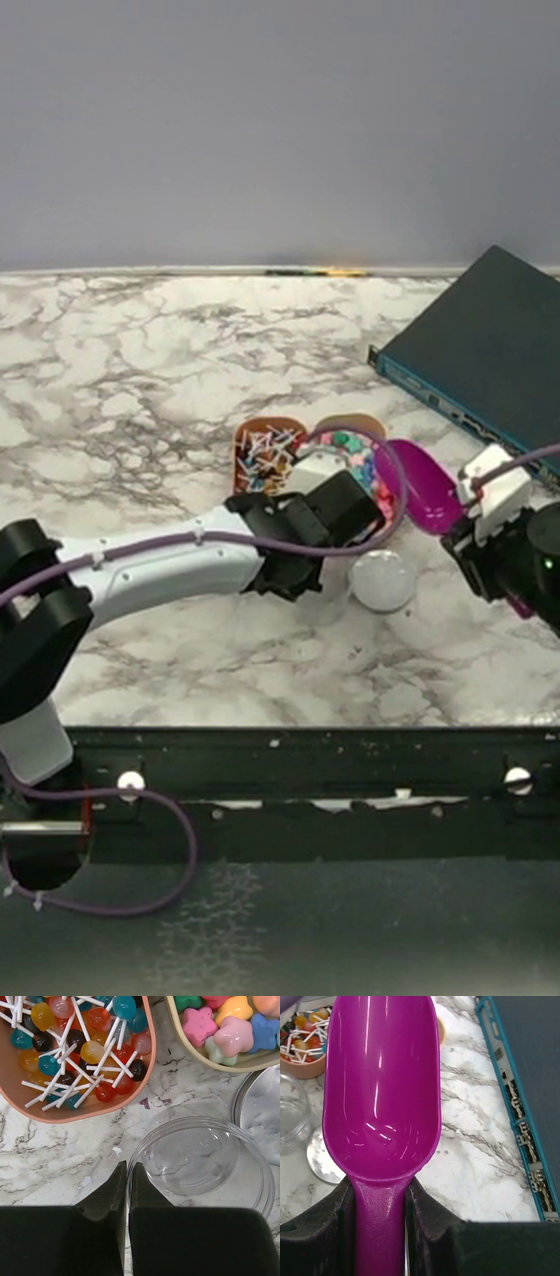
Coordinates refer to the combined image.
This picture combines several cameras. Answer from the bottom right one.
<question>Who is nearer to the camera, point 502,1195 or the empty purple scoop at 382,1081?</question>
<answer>The empty purple scoop at 382,1081.</answer>
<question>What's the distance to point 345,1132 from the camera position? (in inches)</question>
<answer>About 5.2 in.</answer>
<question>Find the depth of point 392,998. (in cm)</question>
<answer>About 14.8 cm.</answer>
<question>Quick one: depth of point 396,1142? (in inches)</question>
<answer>About 5.3 in.</answer>
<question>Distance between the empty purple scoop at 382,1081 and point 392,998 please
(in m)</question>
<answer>About 0.048 m.</answer>
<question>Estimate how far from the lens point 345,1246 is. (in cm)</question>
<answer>About 8.6 cm.</answer>
